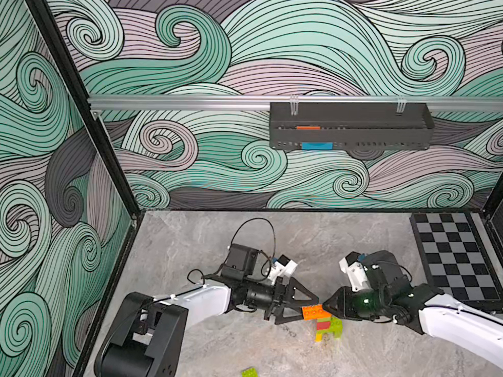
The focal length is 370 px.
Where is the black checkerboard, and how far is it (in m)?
(458, 259), 1.062 m
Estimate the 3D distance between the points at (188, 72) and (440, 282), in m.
0.853
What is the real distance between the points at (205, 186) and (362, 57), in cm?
62.1
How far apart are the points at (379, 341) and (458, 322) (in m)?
0.404
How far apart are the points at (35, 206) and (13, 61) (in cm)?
29.2
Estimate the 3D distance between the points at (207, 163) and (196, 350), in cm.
55.9
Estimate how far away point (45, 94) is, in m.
0.845
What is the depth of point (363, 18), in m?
0.836
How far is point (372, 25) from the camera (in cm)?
84.7
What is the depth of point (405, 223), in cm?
121.7
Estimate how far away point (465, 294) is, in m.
0.988
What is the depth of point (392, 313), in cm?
65.9
